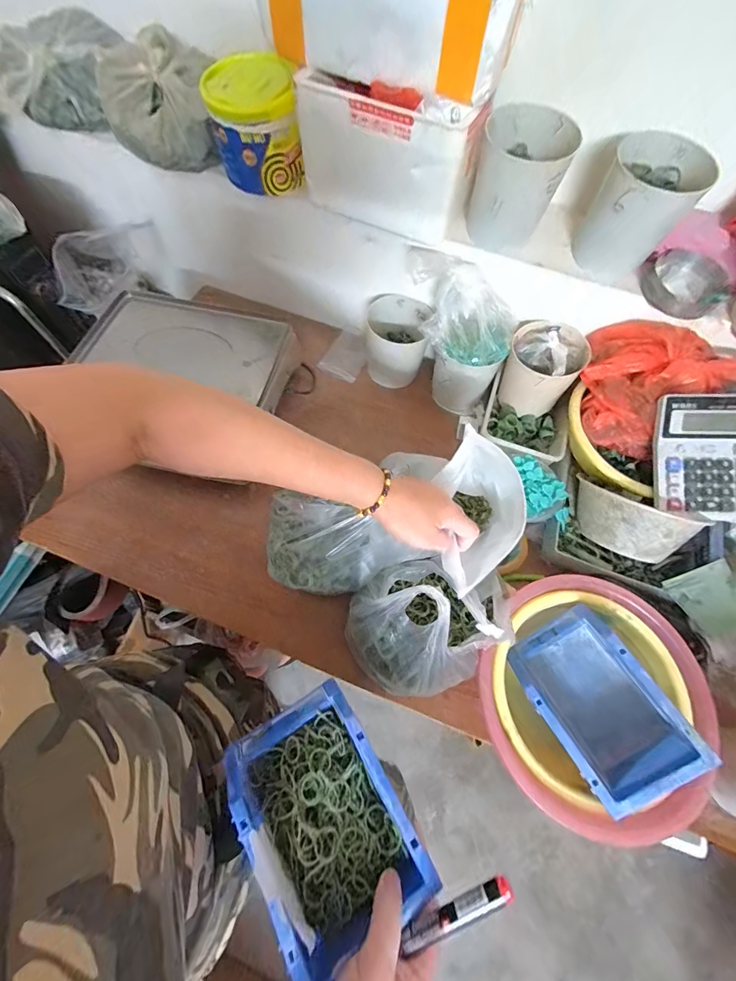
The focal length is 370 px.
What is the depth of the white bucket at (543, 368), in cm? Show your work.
Endpoints: (561, 323), (529, 415)
Physical size ~ 16.2 cm
Size in the image = sqrt((561 - 529)**2 + (415 - 323)**2) = 97 px
Distance = focal length * physical size / size in the image = 370 * 16.2 / 97 = 61.8 cm
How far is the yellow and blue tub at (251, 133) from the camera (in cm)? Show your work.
Endpoints: (241, 53), (260, 195)
Physical size ~ 21.0 cm
Size in the image = sqrt((260 - 241)**2 + (195 - 53)**2) = 143 px
Distance = focal length * physical size / size in the image = 370 * 21.0 / 143 = 54.3 cm
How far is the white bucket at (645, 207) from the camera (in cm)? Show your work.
Endpoints: (693, 140), (578, 267)
Physical size ~ 22.6 cm
Size in the image = sqrt((693 - 578)**2 + (267 - 140)**2) = 171 px
Distance = focal length * physical size / size in the image = 370 * 22.6 / 171 = 48.9 cm
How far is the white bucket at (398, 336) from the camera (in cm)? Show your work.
Endpoints: (397, 294), (397, 389)
Physical size ~ 17.2 cm
Size in the image = 389 - 294 = 95 px
Distance = focal length * physical size / size in the image = 370 * 17.2 / 95 = 67.0 cm
